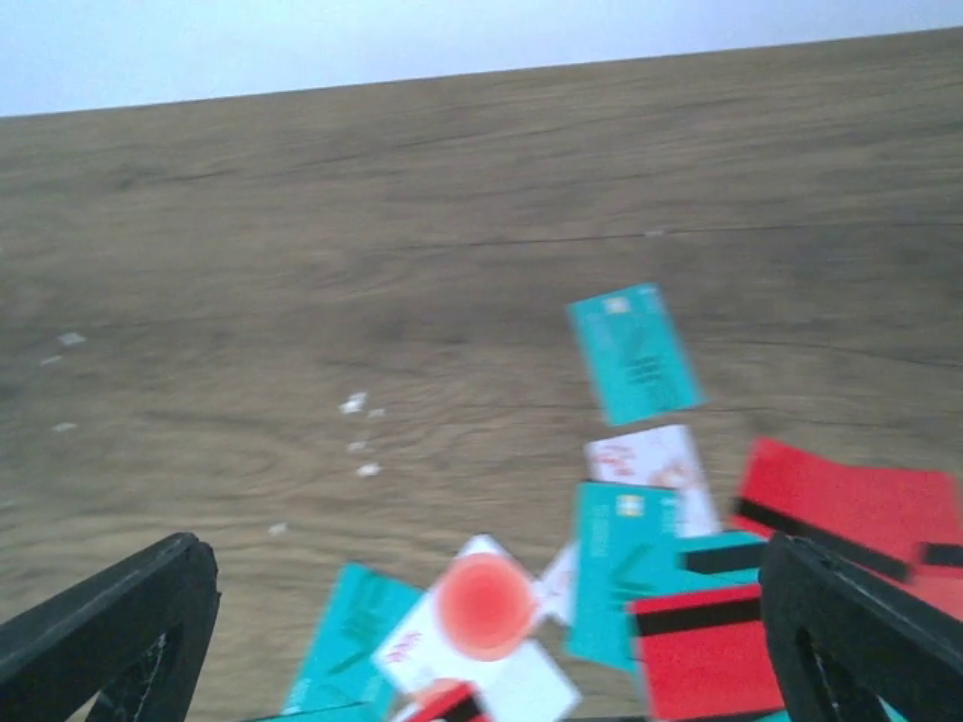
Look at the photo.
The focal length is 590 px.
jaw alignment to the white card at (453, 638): Left by 17 millimetres and down by 191 millimetres.
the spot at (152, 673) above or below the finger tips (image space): Below.
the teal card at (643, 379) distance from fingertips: 274 millimetres.
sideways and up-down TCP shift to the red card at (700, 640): Right by 106 millimetres and down by 176 millimetres.
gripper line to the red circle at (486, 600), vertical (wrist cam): Down by 177 millimetres.
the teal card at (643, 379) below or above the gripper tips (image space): Above.
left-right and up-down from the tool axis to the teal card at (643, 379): Right by 93 millimetres and down by 87 millimetres.
